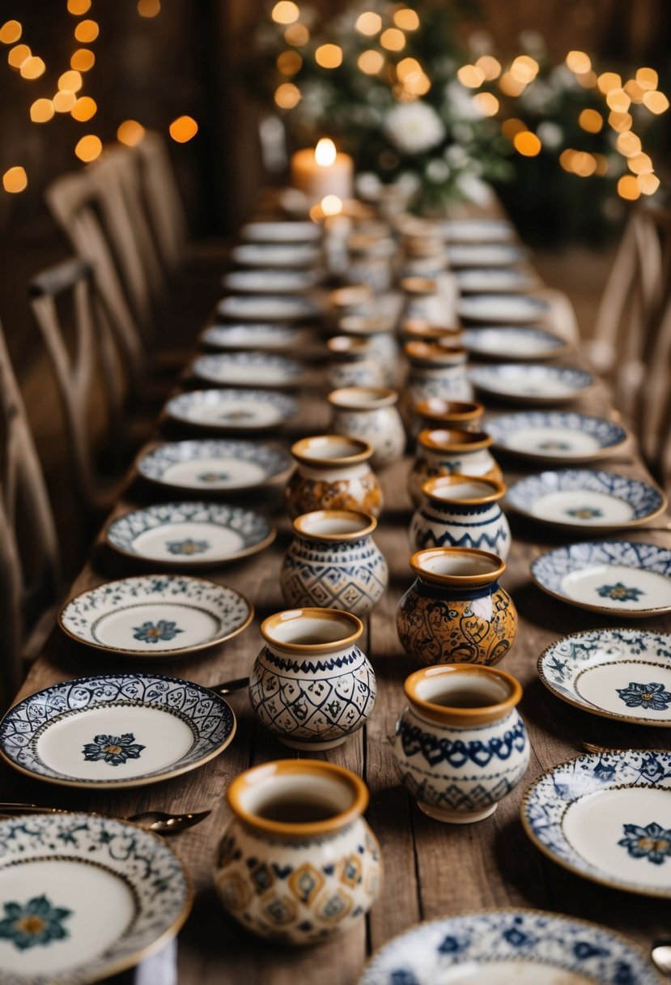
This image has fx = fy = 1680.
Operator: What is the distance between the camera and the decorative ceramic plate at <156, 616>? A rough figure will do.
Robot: 174 centimeters, roughly.
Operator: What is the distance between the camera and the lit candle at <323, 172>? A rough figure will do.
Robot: 312 centimeters, roughly.
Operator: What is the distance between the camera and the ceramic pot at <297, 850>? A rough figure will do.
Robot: 126 centimeters, roughly.
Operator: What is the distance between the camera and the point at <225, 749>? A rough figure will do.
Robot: 151 centimeters, roughly.
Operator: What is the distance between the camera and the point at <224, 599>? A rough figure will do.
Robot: 176 centimeters, roughly.
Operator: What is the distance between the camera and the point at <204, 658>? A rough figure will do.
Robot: 167 centimeters, roughly.
